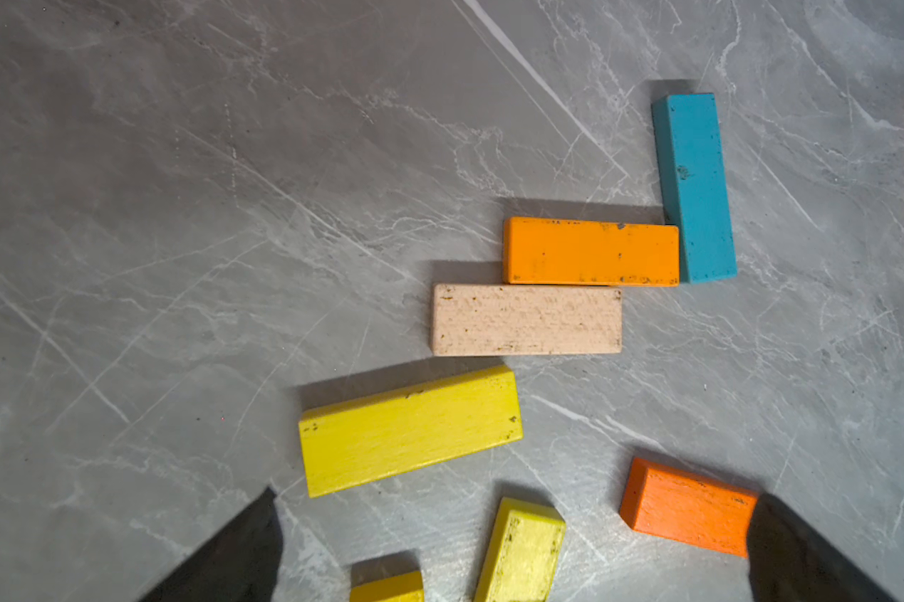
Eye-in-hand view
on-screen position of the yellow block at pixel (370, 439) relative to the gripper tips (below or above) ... above
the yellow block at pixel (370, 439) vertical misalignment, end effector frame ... down 2.4 in
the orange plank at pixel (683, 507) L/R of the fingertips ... right
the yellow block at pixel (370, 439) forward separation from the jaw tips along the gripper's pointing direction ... 3.0 in
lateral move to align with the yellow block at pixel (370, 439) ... left 2.3 in
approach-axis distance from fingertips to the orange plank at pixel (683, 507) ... 3.6 in
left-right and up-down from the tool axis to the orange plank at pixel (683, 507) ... right 3.1 in, down 4.7 in
